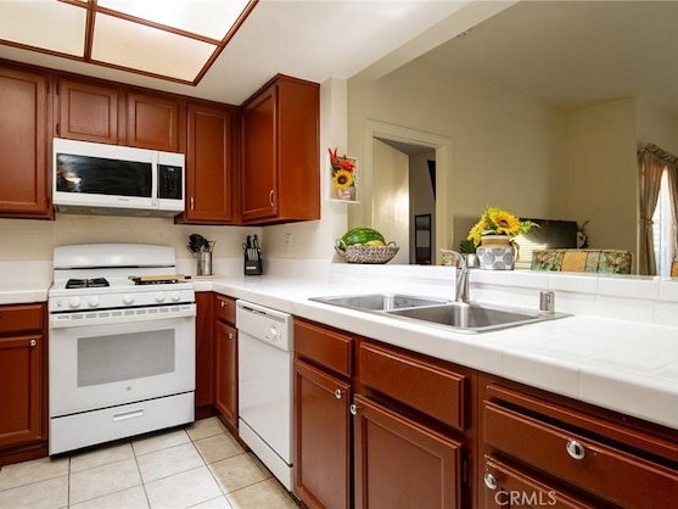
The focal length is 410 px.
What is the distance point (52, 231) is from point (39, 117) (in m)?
0.70

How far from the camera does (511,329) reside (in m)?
1.09

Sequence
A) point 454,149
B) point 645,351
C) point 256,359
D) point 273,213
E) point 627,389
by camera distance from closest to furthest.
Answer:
point 627,389, point 645,351, point 256,359, point 273,213, point 454,149

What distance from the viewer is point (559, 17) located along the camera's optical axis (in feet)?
9.56

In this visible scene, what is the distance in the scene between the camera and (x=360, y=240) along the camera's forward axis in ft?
7.80

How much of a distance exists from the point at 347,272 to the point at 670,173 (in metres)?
5.04

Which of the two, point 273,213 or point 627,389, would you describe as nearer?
point 627,389

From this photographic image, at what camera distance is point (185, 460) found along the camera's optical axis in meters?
2.02

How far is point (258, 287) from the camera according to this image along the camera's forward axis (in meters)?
2.13

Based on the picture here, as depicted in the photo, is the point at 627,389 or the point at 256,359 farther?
the point at 256,359

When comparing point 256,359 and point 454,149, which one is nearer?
point 256,359

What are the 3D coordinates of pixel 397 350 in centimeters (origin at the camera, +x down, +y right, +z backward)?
(27, 16, -115)

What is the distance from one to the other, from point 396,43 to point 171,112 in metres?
1.56

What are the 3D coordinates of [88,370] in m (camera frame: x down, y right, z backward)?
(0.61, -1.31, -2.06)

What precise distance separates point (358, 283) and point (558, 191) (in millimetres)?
3602

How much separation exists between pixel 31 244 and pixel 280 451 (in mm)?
2047

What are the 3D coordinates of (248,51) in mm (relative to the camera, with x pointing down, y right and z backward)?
(-1083, -483, -2152)

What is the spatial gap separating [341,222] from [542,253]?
115 centimetres

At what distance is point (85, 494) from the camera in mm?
1718

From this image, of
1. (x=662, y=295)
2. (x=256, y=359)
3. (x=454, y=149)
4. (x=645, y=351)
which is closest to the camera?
(x=645, y=351)

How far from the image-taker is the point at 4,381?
1908mm

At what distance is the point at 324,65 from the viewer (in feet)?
7.68

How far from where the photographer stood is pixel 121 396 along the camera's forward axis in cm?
214
